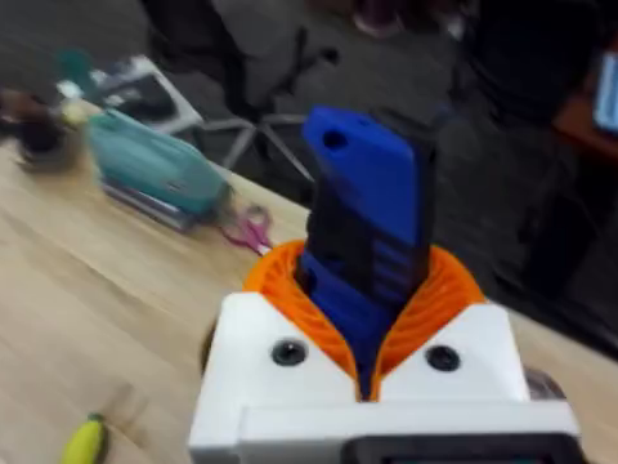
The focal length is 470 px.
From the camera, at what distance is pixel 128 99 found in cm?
154.2

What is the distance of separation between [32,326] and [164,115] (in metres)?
0.937

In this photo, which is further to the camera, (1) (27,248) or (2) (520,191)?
(2) (520,191)

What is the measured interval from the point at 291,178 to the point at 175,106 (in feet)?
1.910

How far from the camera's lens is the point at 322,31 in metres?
2.961

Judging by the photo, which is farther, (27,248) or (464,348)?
(27,248)

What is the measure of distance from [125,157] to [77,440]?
1.384 feet

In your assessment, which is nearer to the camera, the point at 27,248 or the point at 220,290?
the point at 220,290

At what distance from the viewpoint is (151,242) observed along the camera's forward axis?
0.789 metres

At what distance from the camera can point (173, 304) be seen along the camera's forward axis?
0.706 metres

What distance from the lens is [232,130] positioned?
2060mm

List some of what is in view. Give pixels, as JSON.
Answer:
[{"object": "blue screwdriver", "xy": [365, 219]}]

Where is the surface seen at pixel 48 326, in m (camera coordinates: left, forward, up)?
(0.362, 0.692, -0.132)

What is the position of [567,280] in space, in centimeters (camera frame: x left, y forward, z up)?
(-86.6, 151.5, -16.3)

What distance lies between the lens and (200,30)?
1306 millimetres

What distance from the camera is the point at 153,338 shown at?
2.205 ft

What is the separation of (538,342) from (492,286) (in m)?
1.080

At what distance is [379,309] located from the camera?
0.164 m
